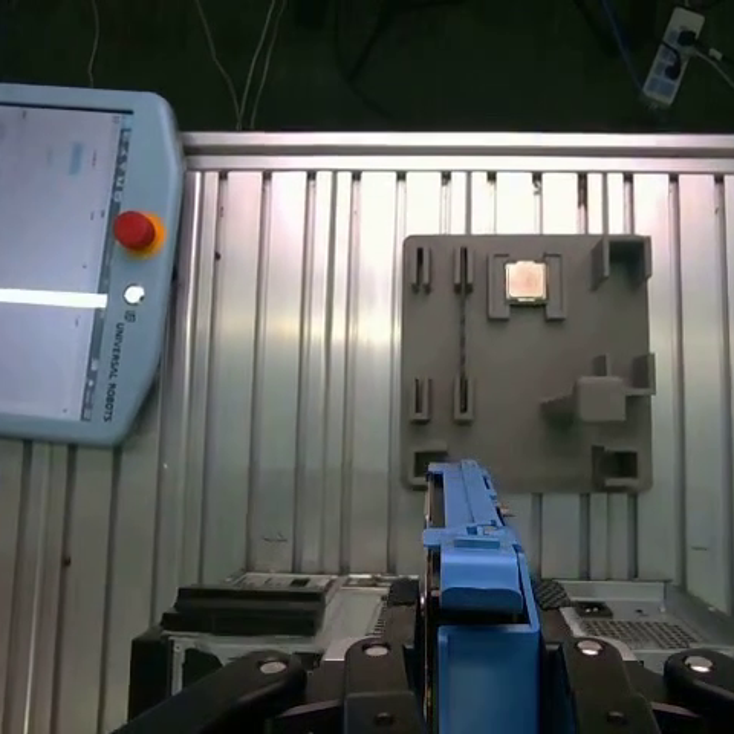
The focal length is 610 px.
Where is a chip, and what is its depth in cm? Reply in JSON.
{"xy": [523, 282], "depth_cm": 50.3}
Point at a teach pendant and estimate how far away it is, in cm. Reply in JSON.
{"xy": [38, 259], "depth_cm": 50.2}
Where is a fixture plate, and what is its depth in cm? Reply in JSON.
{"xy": [450, 442], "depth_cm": 50.4}
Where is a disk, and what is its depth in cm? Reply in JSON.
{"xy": [476, 565], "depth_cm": 13.0}
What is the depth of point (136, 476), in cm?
51.8
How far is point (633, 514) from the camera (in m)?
0.503
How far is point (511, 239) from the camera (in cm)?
51.9
